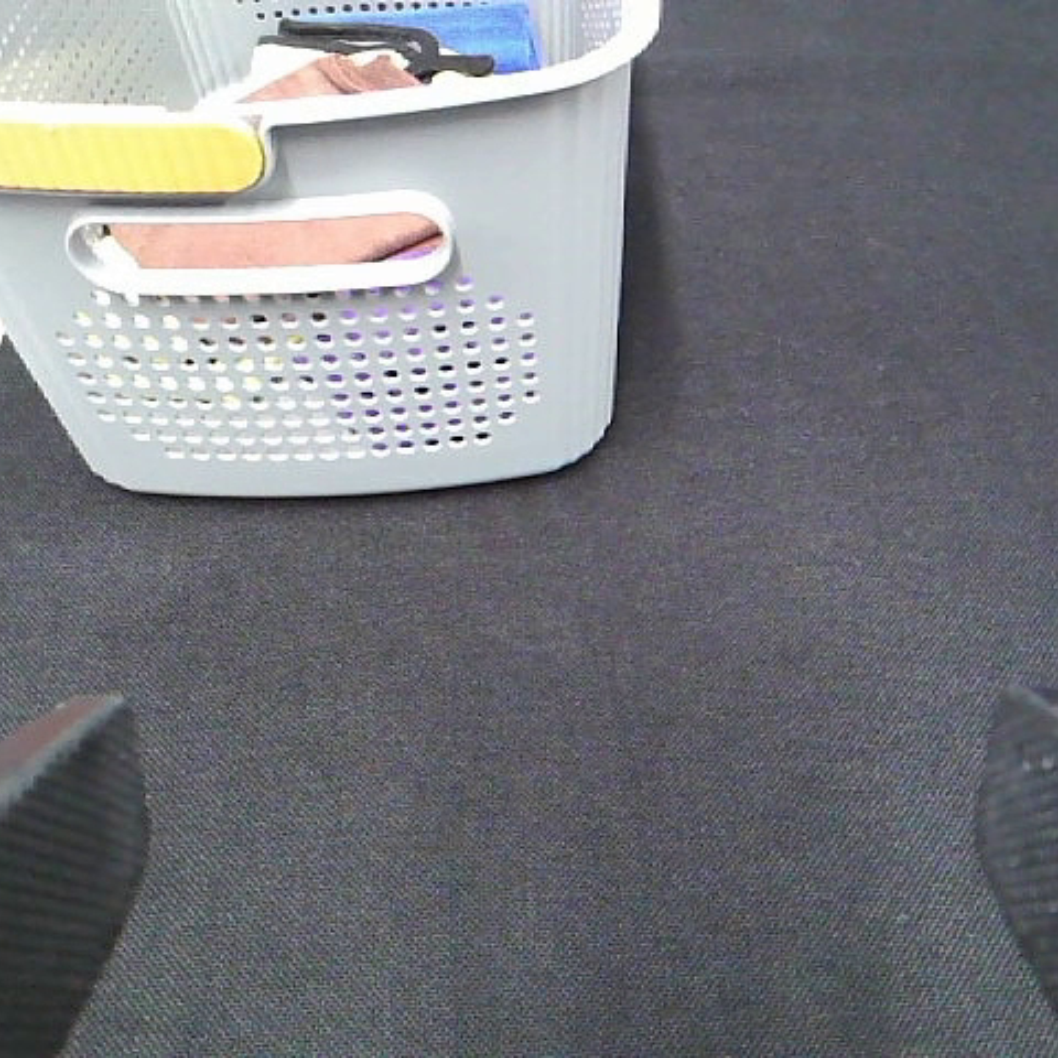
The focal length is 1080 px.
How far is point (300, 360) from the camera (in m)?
0.372
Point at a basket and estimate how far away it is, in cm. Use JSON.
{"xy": [47, 122], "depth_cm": 29.0}
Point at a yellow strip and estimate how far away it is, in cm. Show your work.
Position in the image: (190, 155)
Edge pixels: (59, 191), (62, 125)
Apparent span = √((62 − 59)² + (191 − 125)²) = 66 px
Physical span ≈ 1.8 cm
Depth = focal length × physical span / apparent span = 1080 × 1.8 / 66 = 29.5 cm
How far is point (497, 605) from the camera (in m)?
0.408
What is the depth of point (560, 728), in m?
0.375
